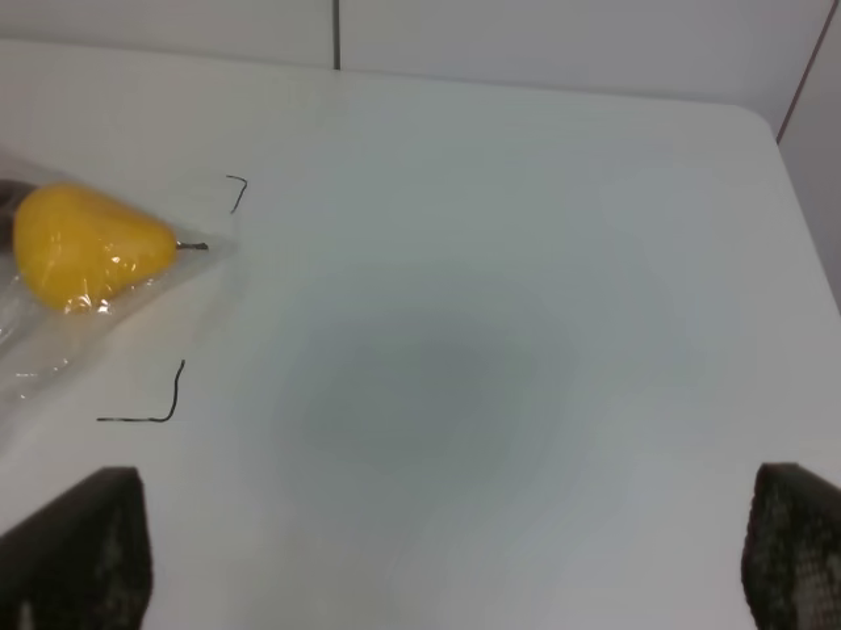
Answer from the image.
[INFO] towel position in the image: can't see any towel
